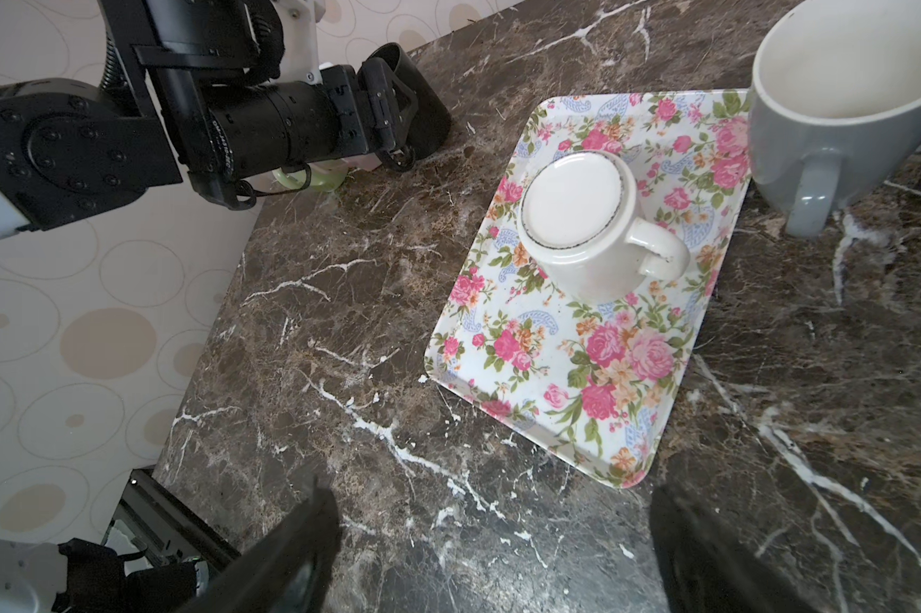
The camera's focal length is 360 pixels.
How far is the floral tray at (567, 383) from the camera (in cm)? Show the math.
Real size ~ 29.7 cm
Edges: (528, 438), (649, 92)
Size in the image = sqrt((649 - 528)**2 + (438 - 92)**2) = 367 px
Depth = focal length * real size / size in the image = 360 * 29.7 / 367 = 29.1 cm
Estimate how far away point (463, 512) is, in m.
0.290
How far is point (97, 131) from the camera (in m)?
0.187
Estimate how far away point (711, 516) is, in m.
0.215
